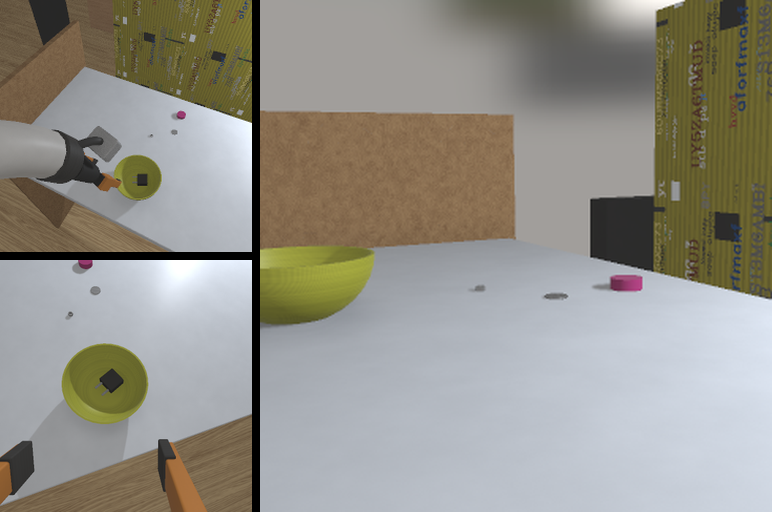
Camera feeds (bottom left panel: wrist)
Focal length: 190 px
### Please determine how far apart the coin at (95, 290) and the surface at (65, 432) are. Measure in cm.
33.1 cm

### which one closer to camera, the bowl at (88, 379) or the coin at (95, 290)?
The bowl

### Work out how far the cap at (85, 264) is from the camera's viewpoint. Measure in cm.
47.6 cm

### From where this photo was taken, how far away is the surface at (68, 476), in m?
0.337 m

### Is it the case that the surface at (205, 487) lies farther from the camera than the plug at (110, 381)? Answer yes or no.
Yes

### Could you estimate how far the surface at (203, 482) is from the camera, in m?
1.211 m

